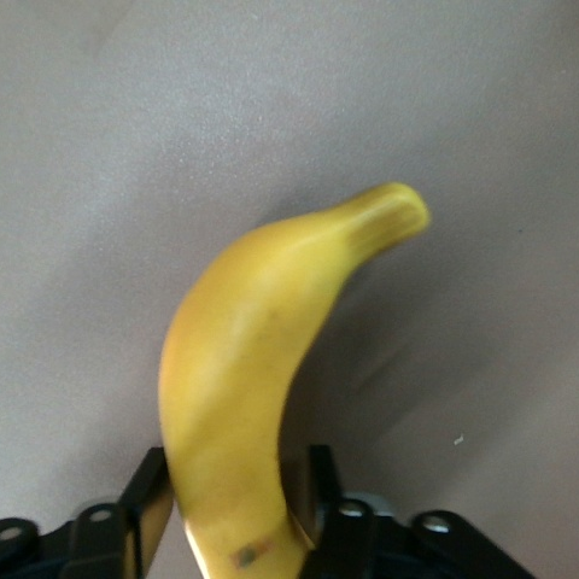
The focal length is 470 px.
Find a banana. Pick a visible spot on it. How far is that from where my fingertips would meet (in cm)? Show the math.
Where the fingertips would meet: at (241, 471), depth ≈ 16.4 cm
Banana: at (246, 325), depth ≈ 12.2 cm
Ahead = object depth - fingertip depth = 12.2 - 16.4 = -4.2 cm
Right of the fingertips ≈ 0.4 cm
Down from the fingertips ≈ -5.4 cm
Distance = √(ahead² + right² + down²) = √((-4.2)² + 0.4² + (-5.4)²) = 6.9 cm
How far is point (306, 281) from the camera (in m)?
0.12
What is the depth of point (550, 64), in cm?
14.6
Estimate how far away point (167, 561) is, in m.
0.17
